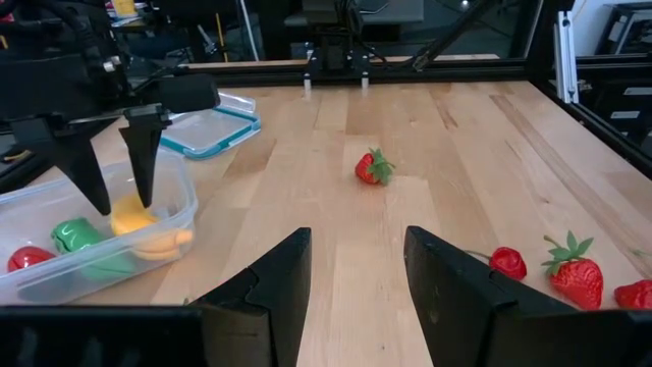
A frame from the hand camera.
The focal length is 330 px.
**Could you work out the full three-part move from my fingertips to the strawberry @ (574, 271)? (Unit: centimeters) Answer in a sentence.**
The strawberry @ (574, 271) is 15.9 centimetres to the right, 7.7 centimetres down and 9.7 centimetres forward.

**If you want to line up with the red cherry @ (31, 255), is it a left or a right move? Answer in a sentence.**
I'm going with left.

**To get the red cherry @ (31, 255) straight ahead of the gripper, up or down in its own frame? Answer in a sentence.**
To aim directly at the red cherry @ (31, 255), the end effector must shift, in its own frame, down.

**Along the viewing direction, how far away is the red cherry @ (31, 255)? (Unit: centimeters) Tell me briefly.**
Somewhere near 25.8 centimetres.

